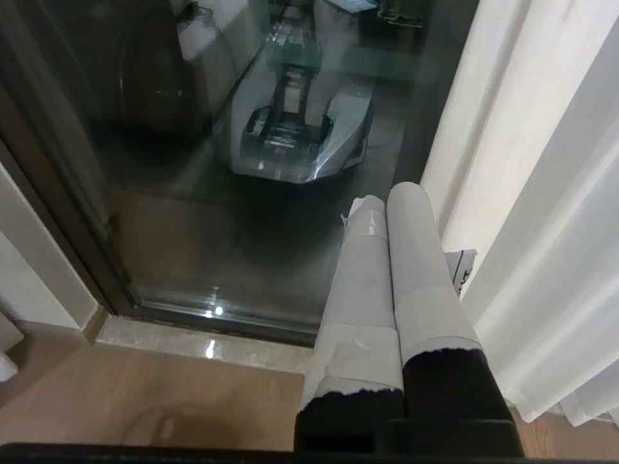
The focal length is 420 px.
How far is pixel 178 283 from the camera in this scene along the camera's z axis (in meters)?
1.198

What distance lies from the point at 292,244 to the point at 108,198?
0.416 metres

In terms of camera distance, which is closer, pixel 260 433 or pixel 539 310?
pixel 539 310

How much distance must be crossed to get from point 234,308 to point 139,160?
0.565 metres

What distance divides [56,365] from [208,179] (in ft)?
2.792

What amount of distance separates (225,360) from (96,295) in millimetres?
428

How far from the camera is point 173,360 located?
4.151ft

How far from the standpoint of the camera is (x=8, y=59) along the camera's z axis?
28.51 inches

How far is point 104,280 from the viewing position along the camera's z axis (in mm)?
1210

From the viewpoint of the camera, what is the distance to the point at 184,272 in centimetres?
114.4

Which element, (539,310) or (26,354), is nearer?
(539,310)

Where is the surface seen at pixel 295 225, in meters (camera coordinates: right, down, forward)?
(-0.030, -0.011, 0.901)

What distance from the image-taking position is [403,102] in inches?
24.40

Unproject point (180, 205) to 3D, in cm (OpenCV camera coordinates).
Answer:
(-27.8, -5.6, 92.5)

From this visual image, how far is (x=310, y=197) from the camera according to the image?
817mm

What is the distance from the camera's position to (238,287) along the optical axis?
1155 millimetres

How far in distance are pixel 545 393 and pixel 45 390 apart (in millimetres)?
1358

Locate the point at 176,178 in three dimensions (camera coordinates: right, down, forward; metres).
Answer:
(-0.265, -0.107, 0.861)

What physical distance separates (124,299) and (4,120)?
615 millimetres

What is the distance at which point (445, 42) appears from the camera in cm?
53.6
